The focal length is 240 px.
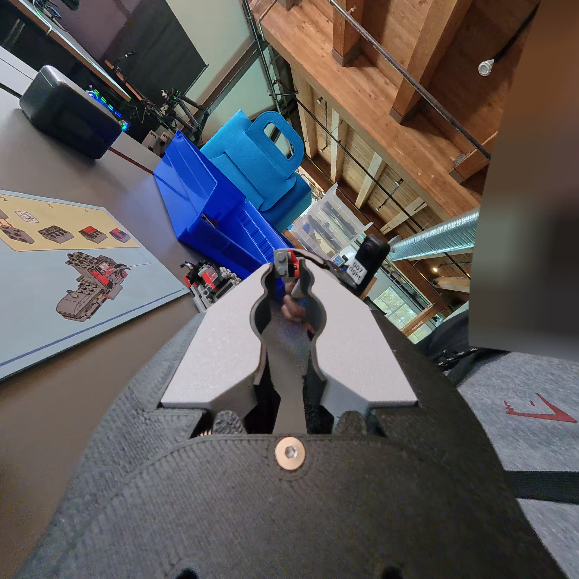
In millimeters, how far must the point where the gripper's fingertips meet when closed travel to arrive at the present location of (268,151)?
671

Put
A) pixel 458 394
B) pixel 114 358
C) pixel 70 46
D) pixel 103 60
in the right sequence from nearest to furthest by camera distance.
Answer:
pixel 458 394 → pixel 114 358 → pixel 70 46 → pixel 103 60

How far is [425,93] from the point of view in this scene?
2.451m

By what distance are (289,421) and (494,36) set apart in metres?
3.586

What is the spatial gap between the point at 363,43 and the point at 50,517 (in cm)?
498.5

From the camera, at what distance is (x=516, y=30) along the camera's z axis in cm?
203.3

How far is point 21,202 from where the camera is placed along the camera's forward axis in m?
0.178

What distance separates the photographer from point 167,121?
3.096 meters

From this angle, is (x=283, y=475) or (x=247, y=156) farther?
(x=247, y=156)

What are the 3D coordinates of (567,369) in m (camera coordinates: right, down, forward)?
(0.239, 0.069, 0.208)

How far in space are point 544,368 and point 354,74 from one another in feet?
15.620

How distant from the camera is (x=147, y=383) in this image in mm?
68

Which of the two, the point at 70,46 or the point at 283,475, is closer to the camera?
the point at 283,475

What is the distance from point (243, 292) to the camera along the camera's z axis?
0.106 metres

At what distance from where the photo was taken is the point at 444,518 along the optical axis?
42 mm

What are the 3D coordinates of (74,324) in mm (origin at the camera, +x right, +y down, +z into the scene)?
(-126, 20, 143)

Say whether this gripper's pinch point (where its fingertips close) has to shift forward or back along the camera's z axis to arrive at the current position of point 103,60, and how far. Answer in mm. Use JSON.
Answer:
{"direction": "forward", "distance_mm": 2826}

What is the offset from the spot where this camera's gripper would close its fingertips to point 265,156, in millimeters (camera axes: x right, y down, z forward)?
(-70, -367, 547)

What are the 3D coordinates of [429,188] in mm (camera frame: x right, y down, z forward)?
(2061, -1493, 3574)

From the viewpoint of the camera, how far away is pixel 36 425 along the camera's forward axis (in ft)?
0.329

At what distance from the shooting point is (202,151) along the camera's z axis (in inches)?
28.78

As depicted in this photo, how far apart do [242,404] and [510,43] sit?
3511 mm

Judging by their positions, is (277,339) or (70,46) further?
(70,46)

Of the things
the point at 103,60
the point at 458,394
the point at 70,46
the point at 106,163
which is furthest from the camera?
the point at 103,60

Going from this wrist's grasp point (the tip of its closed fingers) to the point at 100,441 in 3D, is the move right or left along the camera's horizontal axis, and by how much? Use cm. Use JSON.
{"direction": "left", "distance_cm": 4.4}

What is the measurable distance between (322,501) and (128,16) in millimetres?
4733

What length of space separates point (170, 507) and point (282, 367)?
29.0cm
